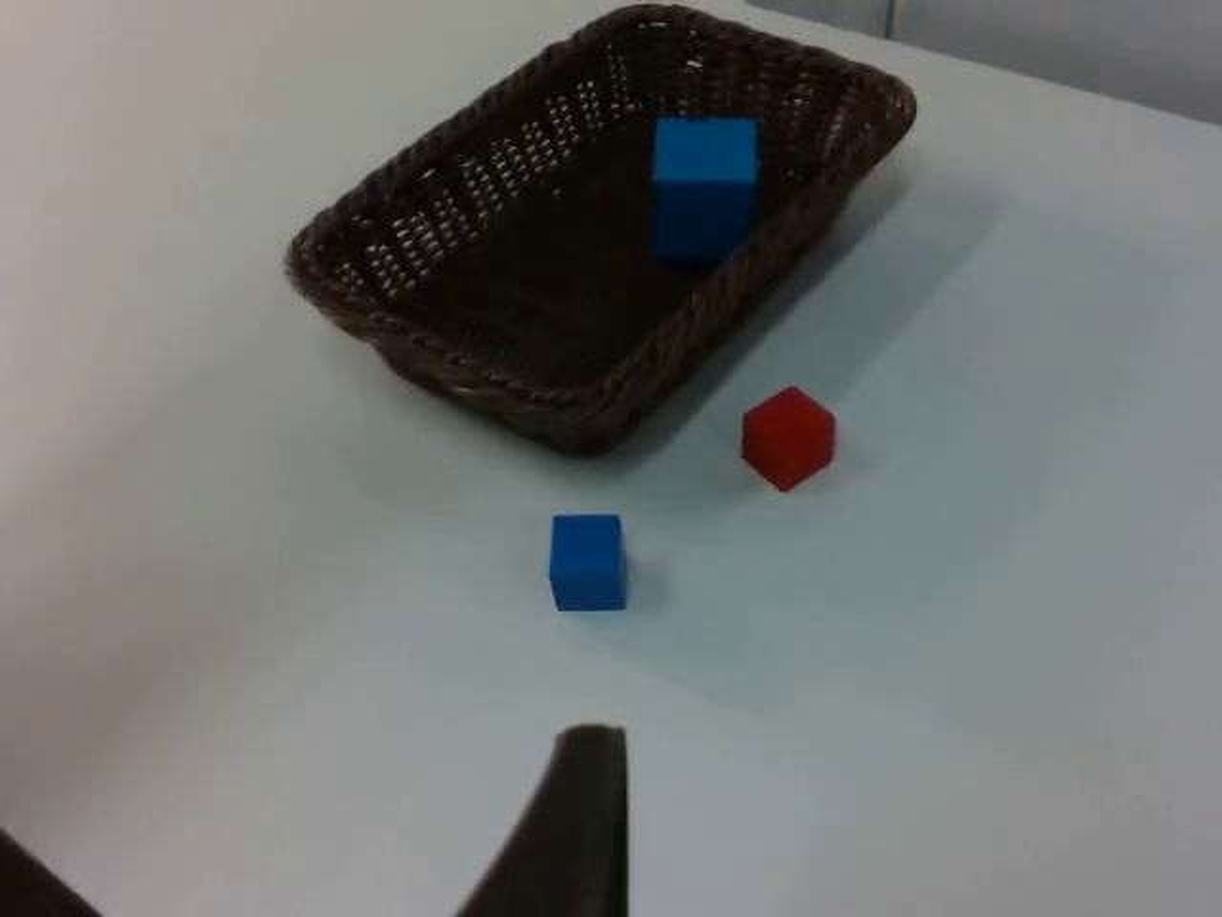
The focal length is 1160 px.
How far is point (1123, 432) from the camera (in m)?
0.53
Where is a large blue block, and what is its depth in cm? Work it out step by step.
Location: (705, 186)
Endpoints: (705, 119), (705, 262)
Size in the image = 262 − 119 = 143 px
Real size ≈ 7.0 cm
Depth = focal length × real size ÷ size in the image = 1160 × 7.0 ÷ 143 = 56.8 cm
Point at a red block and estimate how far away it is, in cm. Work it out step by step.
Location: (787, 436)
Endpoints: (755, 470), (819, 406)
Size in the image = √((819 − 755)² + (470 − 406)²) = 91 px
Real size ≈ 4.1 cm
Depth = focal length × real size ÷ size in the image = 1160 × 4.1 ÷ 91 = 52.3 cm
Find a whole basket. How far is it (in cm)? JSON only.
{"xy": [480, 373], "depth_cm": 48.9}
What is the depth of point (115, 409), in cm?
57.5
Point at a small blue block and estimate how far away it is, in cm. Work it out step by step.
Location: (587, 562)
Endpoints: (588, 514), (588, 610)
Size in the image = 610 − 514 = 96 px
Real size ≈ 3.9 cm
Depth = focal length × real size ÷ size in the image = 1160 × 3.9 ÷ 96 = 47.1 cm
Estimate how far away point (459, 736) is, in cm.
44.4
